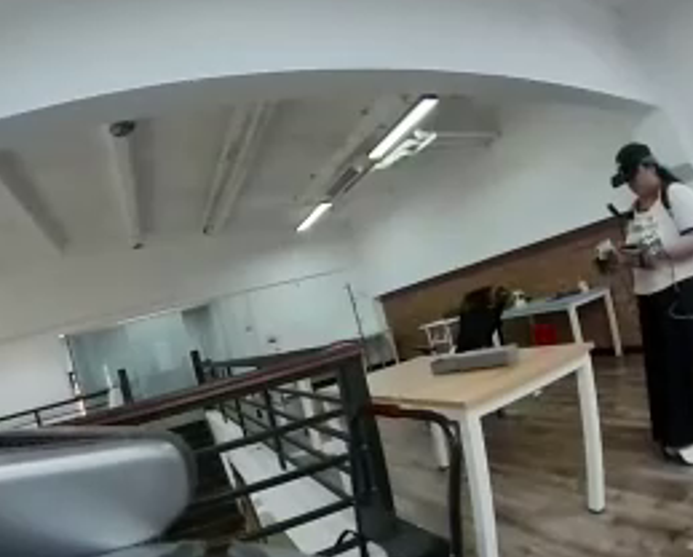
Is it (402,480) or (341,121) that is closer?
(402,480)

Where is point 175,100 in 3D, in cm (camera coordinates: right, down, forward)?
(-66.9, -77.7, 157.1)

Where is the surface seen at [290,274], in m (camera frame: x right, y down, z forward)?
(-0.973, -0.081, 7.242)

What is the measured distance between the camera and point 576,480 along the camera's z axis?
203.4cm

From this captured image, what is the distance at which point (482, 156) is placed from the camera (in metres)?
5.456

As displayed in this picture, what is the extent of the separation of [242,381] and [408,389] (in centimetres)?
79.3

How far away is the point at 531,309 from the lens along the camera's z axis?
469.4 cm

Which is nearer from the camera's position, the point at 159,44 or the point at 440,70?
the point at 159,44

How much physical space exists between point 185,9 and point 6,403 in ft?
21.876

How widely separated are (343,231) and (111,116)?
250.66 inches

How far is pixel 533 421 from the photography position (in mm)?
3149

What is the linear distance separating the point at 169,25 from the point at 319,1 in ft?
2.484

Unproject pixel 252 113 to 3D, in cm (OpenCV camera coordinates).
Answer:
(-90.4, -176.3, 417.7)

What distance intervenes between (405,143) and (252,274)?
3.522 meters

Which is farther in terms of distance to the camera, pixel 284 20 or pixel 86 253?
pixel 86 253

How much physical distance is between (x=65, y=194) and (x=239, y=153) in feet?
7.815

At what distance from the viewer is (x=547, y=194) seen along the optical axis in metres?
4.830

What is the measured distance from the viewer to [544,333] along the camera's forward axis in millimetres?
4619

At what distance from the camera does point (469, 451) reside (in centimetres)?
136.5

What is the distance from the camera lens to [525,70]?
8.016 feet

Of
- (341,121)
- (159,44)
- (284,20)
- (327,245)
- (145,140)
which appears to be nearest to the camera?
(159,44)

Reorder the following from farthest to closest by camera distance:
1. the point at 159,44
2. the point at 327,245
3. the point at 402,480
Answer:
the point at 327,245 > the point at 402,480 > the point at 159,44

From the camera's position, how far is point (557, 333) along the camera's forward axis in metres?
4.655
